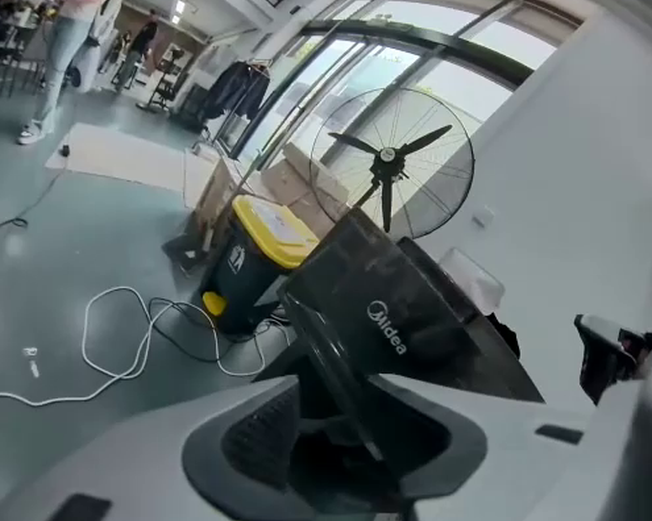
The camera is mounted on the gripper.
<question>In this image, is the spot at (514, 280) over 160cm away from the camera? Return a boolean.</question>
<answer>False</answer>
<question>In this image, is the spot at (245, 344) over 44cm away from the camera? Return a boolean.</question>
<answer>True</answer>
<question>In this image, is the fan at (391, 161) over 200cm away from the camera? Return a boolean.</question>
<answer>False</answer>
